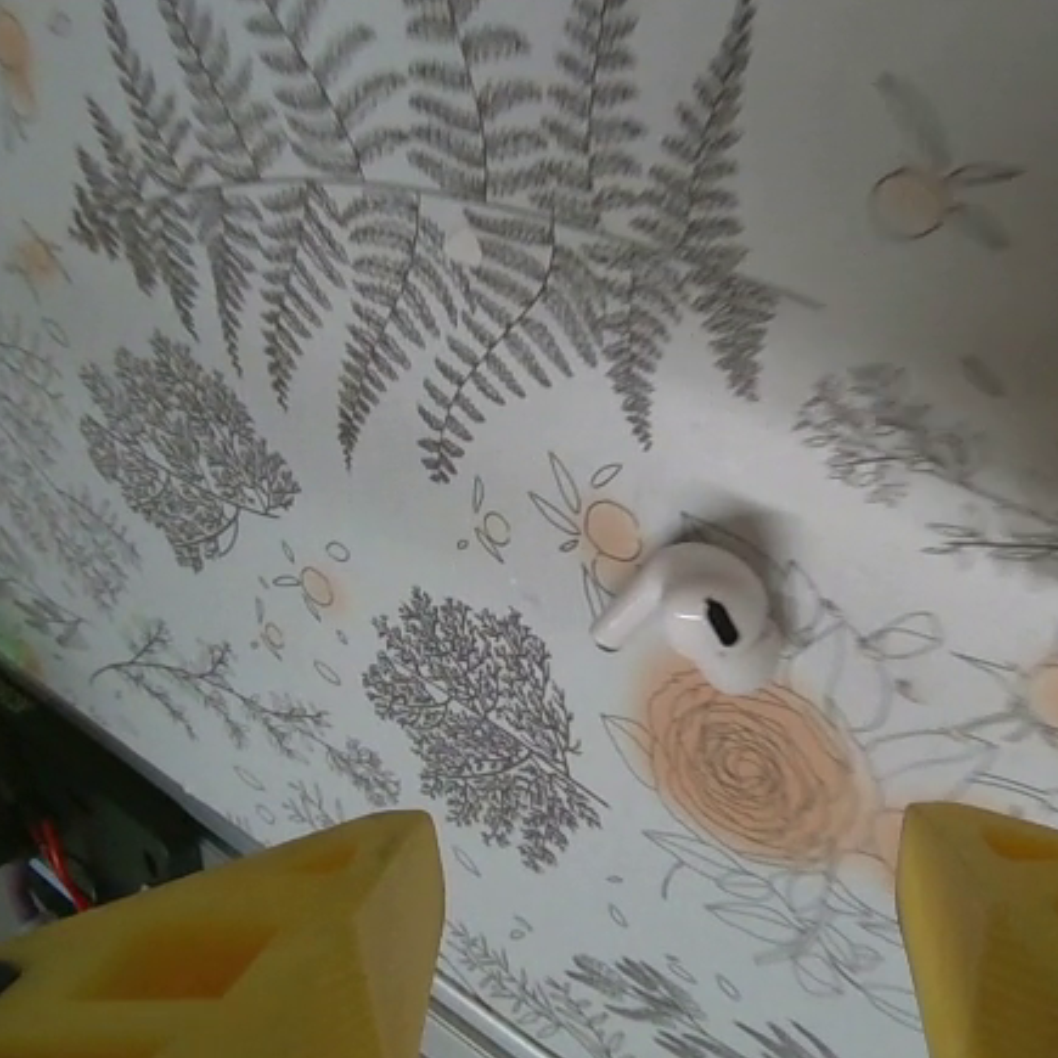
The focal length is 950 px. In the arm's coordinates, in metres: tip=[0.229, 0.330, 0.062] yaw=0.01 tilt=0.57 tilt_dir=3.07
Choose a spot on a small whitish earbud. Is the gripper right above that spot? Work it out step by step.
Small whitish earbud: pixel (708, 597)
Spot straight below the gripper: (855, 626)
Error right in the image ≈ -0.016 m
Error up in the image ≈ 0.006 m
Image right, in the arm's axes = (cos(yaw), sin(yaw)) = (cos(0.01), sin(0.01)) = (1.000, 0.010)
Image up, in the arm's axes = (-sin(yaw), cos(yaw)) = (-0.010, 1.000)
Move = error right × image right + error up × image up = -0.016 × (1.000, 0.010) + 0.006 × (-0.010, 1.000) = (-0.016, 0.006) m
Target = tip + move = (0.229, 0.330) + (-0.016, 0.006) = (0.213, 0.336) m
Distance to move = √((-0.016)² + 0.006²) = 0.017 m
Lined up (within 0.02 m)? 0.017 < 0.02, so yes
